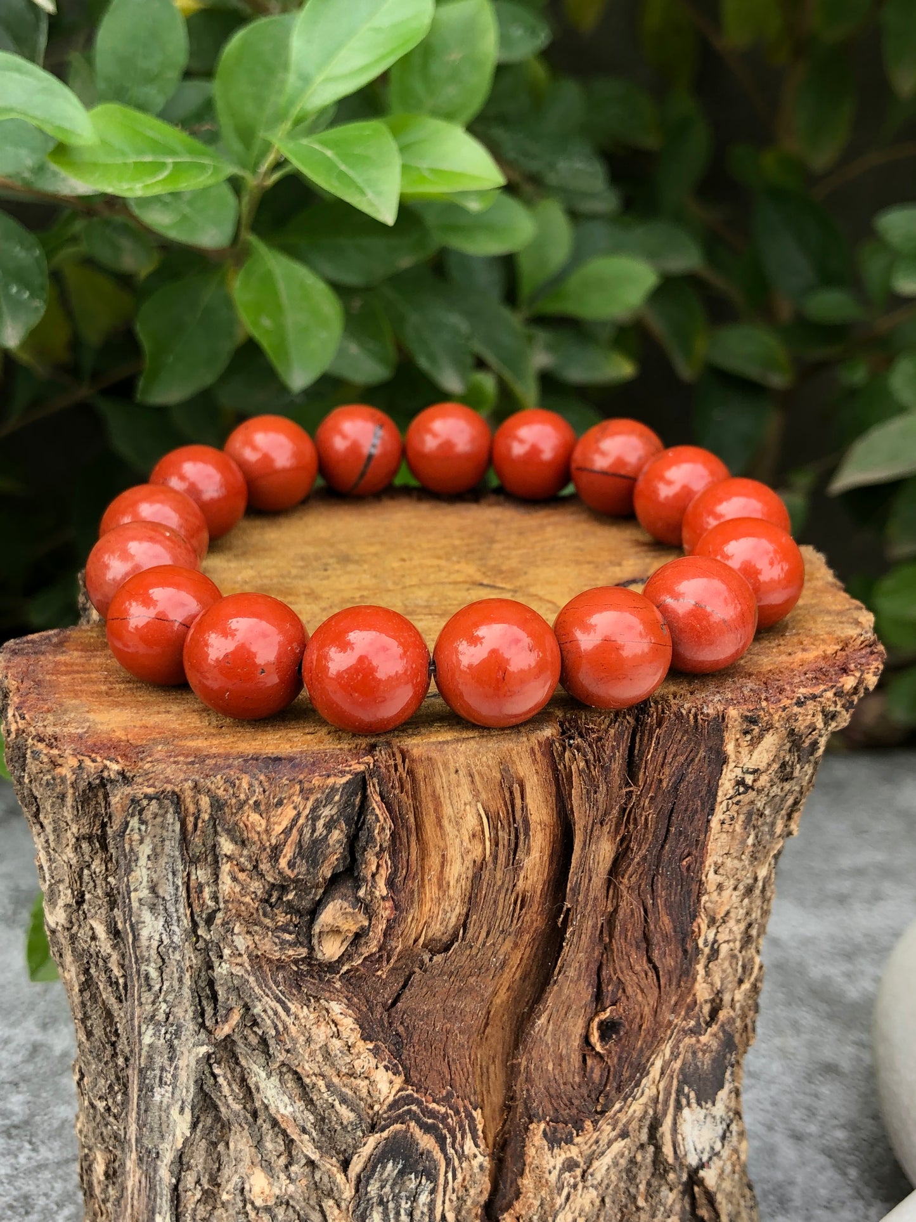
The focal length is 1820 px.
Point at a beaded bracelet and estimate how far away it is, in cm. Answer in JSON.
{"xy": [482, 633], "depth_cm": 18.7}
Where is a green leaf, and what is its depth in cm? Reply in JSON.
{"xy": [139, 156], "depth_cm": 21.8}
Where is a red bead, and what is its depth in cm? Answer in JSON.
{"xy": [496, 663], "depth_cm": 18.3}
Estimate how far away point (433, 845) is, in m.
0.189
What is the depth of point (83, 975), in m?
0.201
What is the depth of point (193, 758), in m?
0.182
